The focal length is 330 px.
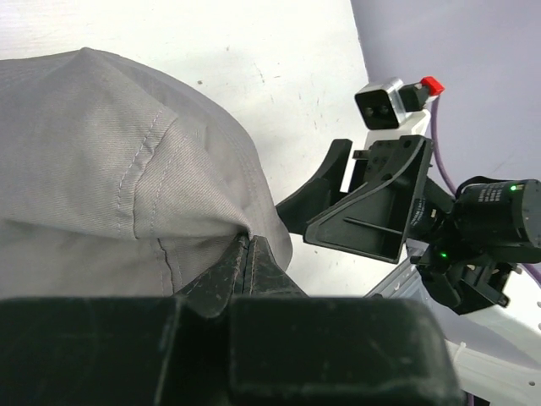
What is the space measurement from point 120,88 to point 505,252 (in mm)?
323

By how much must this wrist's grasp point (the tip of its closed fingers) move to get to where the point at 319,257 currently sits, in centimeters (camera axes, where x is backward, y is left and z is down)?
(-46.6, -10.7, 7.8)

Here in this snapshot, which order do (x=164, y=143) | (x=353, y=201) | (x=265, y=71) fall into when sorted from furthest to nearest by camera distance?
(x=265, y=71)
(x=353, y=201)
(x=164, y=143)

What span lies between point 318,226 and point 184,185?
4.79 inches

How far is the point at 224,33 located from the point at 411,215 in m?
0.39

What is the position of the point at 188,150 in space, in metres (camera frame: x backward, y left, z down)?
(-0.142, 0.032, -0.024)

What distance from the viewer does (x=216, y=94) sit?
19.09 inches

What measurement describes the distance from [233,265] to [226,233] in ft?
0.14

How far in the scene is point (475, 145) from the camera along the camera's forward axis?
2.107 feet

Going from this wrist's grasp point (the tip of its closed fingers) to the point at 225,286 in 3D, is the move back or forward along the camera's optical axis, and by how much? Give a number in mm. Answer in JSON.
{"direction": "back", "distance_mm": 62}

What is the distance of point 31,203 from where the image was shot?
148mm

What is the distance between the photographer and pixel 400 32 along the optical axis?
26.04 inches

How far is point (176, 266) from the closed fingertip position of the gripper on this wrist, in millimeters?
44

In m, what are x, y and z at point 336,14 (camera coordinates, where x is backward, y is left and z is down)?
(-0.637, -0.141, -0.371)

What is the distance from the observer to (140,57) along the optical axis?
16.53 inches

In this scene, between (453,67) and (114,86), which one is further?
(453,67)

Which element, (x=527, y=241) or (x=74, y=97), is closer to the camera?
(x=74, y=97)

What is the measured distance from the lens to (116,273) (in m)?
0.17

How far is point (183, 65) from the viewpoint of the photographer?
1.490 ft

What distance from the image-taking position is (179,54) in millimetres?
450

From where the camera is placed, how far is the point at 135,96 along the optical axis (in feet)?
0.47

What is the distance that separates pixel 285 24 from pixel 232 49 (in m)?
0.13

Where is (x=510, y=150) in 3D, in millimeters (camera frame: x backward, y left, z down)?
(-602, -453, -103)

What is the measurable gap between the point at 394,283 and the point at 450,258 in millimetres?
472

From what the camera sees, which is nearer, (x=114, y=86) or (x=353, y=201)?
(x=114, y=86)

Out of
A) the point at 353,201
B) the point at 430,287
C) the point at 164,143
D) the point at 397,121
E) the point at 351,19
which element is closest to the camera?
the point at 164,143

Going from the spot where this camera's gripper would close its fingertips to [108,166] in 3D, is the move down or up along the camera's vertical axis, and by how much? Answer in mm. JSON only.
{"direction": "up", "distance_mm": 33}
